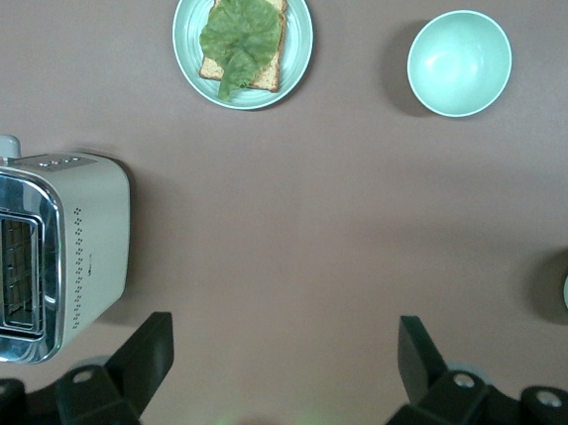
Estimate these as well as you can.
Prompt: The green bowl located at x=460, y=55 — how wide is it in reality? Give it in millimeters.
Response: It's about 133 millimeters across.

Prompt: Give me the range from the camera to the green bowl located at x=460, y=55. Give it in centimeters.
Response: About 54.2 centimeters.

